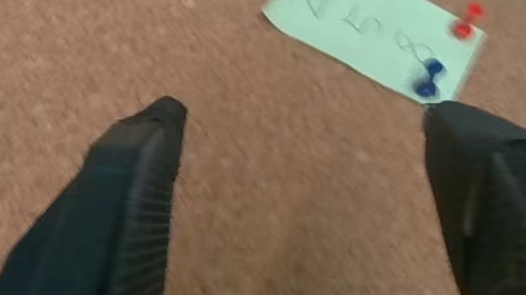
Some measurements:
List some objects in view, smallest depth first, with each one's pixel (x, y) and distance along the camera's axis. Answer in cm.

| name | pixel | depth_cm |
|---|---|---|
| blue push pin | [426, 87] | 20.1 |
| red push pin | [464, 28] | 22.3 |

